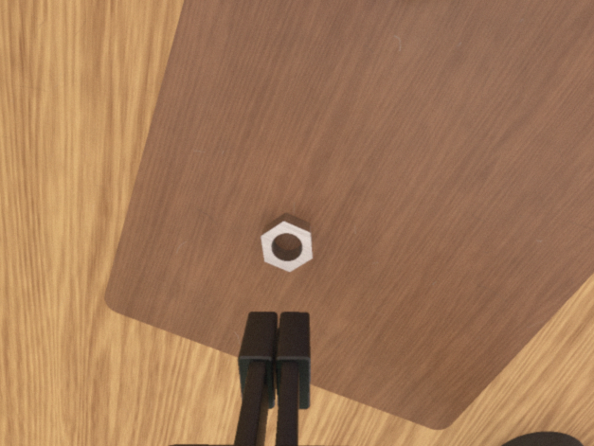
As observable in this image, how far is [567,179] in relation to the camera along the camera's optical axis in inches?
8.18

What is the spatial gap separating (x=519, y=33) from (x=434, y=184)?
0.091 meters

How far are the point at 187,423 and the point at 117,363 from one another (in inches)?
3.51

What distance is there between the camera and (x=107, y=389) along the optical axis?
0.296 meters

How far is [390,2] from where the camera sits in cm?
17.6

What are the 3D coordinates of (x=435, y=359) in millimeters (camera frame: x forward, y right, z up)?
(266, 113, -111)

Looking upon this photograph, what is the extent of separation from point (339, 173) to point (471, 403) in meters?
0.239

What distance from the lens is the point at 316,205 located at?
22.1cm

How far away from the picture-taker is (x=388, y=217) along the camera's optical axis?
22.2 cm

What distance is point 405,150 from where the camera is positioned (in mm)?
205

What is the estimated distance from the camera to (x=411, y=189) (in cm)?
21.4

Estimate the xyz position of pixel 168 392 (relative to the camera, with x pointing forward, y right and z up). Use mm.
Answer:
(294, -115, -152)

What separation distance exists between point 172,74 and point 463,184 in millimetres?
193

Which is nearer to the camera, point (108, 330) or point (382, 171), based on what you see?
point (382, 171)

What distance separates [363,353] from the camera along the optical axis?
0.876 feet

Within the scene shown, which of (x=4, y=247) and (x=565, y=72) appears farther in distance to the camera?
(x=4, y=247)

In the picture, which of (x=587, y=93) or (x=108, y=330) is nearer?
(x=587, y=93)
